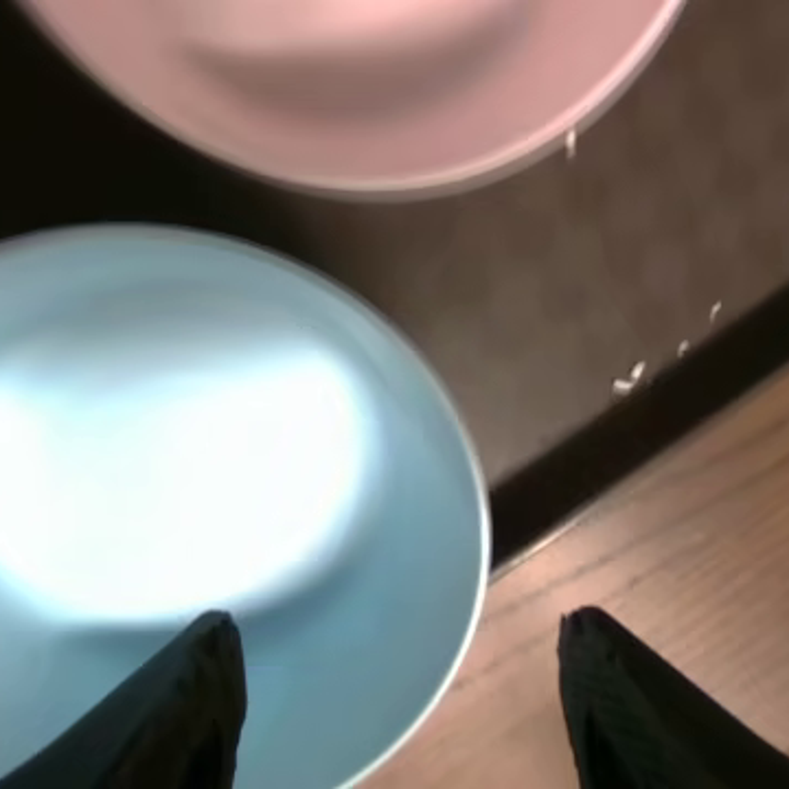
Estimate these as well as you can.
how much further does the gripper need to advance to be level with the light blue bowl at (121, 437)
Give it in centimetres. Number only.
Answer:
5.5
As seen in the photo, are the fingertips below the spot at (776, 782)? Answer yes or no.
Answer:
No
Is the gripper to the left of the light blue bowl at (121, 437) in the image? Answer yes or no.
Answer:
No
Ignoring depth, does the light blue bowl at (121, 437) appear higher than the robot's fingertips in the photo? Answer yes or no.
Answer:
Yes
